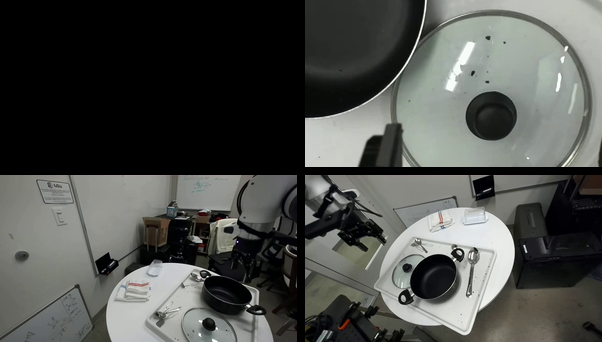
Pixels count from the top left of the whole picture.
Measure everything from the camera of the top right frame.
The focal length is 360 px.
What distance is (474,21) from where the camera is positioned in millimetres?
449

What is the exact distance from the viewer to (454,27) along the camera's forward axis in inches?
17.74

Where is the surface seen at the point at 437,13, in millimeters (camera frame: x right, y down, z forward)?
(-21, -85, 450)

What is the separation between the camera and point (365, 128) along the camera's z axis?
18.62 inches

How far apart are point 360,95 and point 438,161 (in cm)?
14.0

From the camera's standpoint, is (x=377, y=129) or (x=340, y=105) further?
(x=377, y=129)

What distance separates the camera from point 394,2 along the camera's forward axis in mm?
450

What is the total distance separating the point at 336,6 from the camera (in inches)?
17.78

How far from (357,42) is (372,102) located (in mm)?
79

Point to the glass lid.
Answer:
(451, 115)

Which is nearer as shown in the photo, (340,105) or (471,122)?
(340,105)

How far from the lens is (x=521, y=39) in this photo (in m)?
0.45

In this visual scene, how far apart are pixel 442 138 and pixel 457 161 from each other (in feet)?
0.12

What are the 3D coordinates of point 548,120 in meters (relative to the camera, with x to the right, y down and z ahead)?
(0.120, 0.048, 0.469)

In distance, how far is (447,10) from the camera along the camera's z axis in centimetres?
44.9

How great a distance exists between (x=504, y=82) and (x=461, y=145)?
99 mm

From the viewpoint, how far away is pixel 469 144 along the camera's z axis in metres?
0.47
